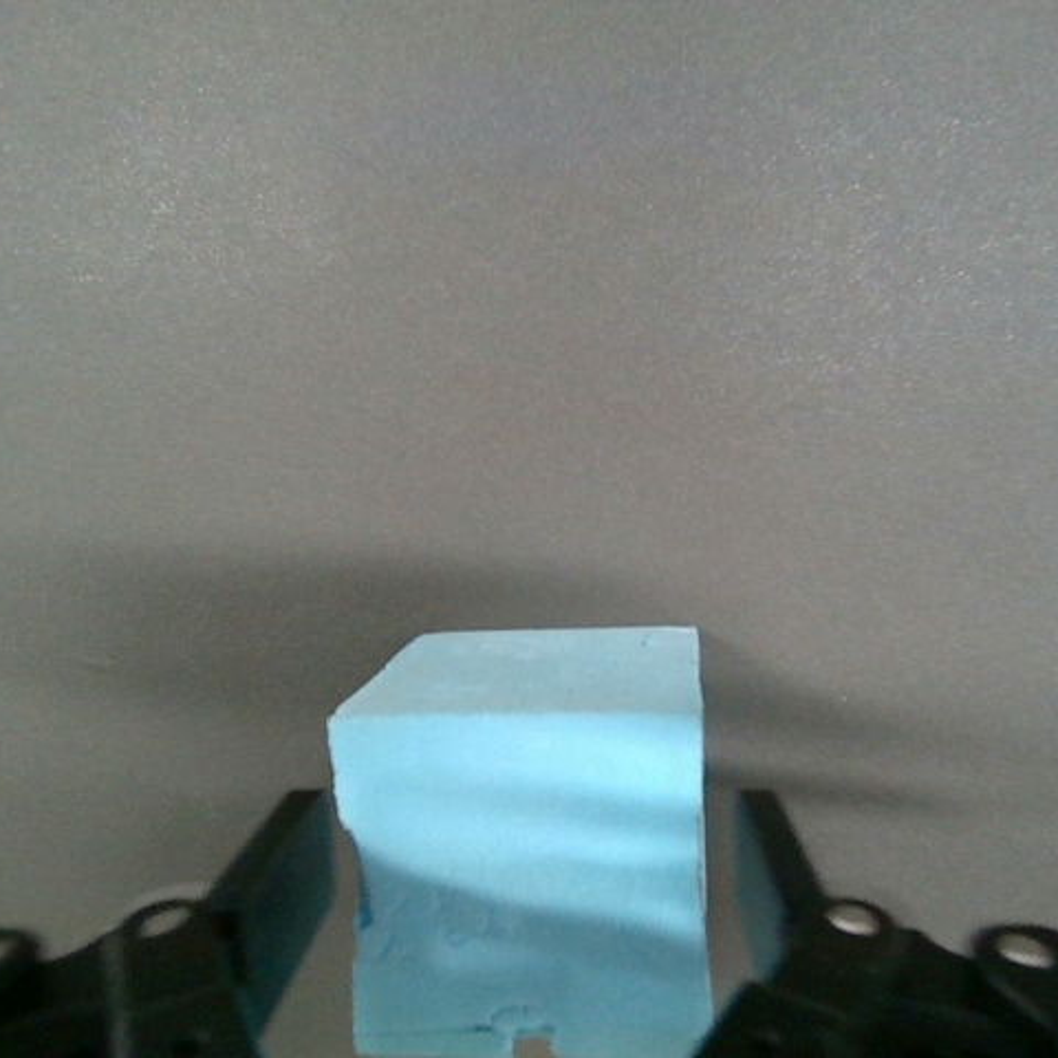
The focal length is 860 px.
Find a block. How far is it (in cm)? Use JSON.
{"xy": [516, 770], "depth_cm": 13.2}
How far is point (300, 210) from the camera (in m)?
0.187
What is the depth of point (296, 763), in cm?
20.1
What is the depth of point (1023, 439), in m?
0.180
